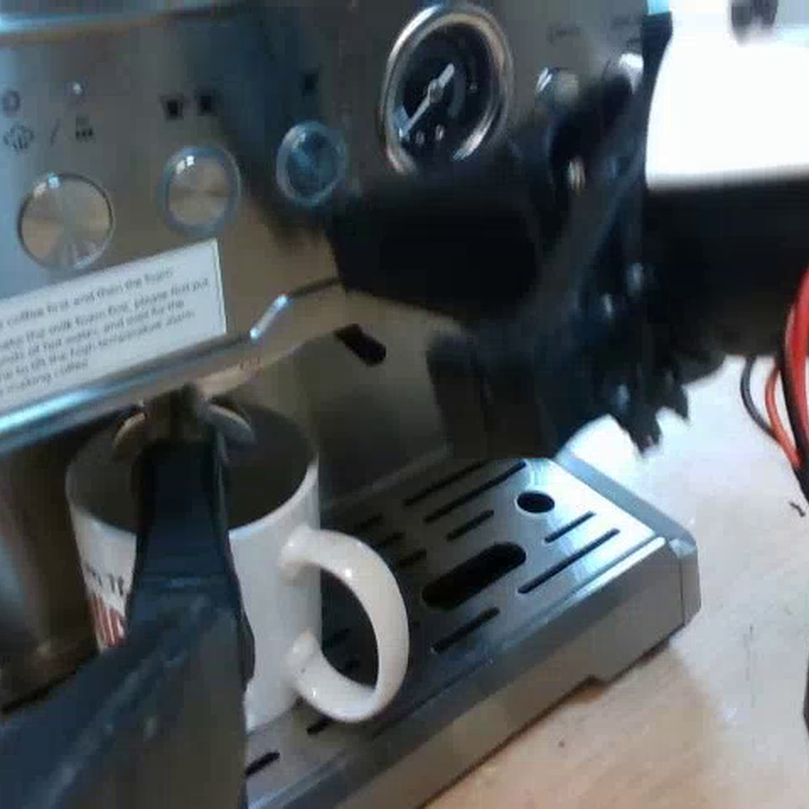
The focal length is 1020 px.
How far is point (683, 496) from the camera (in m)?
0.601
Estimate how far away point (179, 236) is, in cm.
23.0
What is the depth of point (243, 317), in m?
0.254
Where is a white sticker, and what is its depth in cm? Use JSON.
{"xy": [21, 349], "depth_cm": 21.6}
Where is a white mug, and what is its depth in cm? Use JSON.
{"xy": [280, 543], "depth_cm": 33.5}
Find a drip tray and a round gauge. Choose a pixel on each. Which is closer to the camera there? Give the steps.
Drip tray: at (541, 577), depth ≈ 45.2 cm
Round gauge: at (444, 105), depth ≈ 27.1 cm
Compare the depths: 27.1 < 45.2
Answer: round gauge
